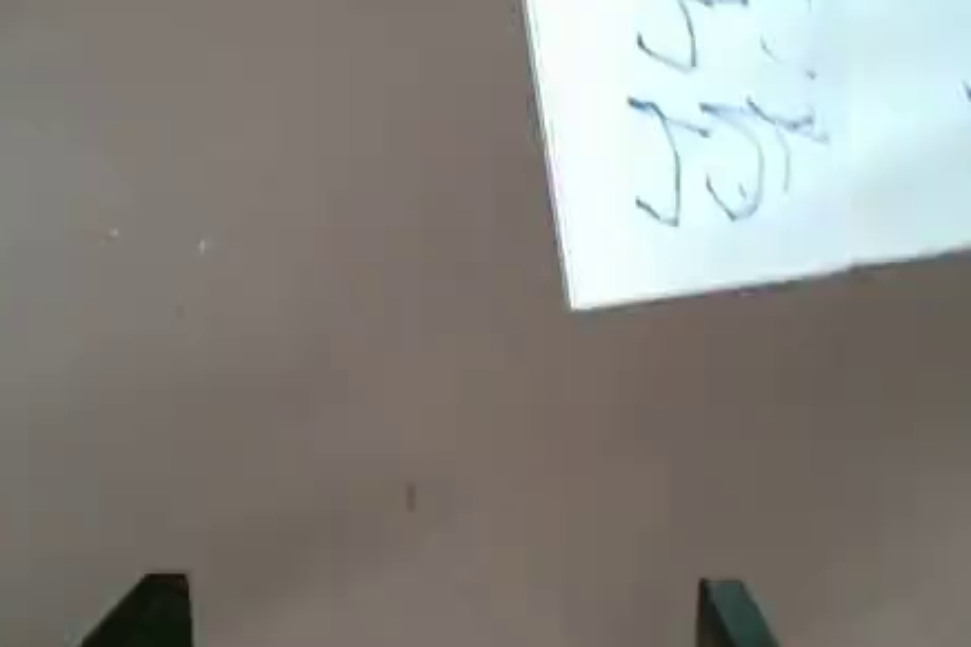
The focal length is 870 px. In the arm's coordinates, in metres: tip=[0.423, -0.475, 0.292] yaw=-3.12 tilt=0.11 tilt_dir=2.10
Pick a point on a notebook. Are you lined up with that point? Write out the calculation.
Notebook: at (825, 41)
Going straight down, the gripper lands at: (458, 283)
Error right in the picture: about 0.178 m
Error up in the picture: about 0.118 m
Picture right, in the arm's axes = (cos(yaw), sin(yaw)) = (cos(-3.12), sin(-3.12)) = (-1.000, -0.022)
Picture up, in the arm's axes = (-sin(yaw), cos(yaw)) = (0.022, -1.000)
Move = error right * picture right + error up * picture up = 0.178 * (-1.000, -0.022) + 0.118 * (0.022, -1.000) = (-0.175, -0.122) m
Target = tip + move = (0.423, -0.475) + (-0.175, -0.122) = (0.248, -0.597) m
Distance to move = sqrt((-0.175)^2 + (-0.122)^2) = 0.213 m
Lined up (within 0.02 m)? 0.213 >= 0.02, so no
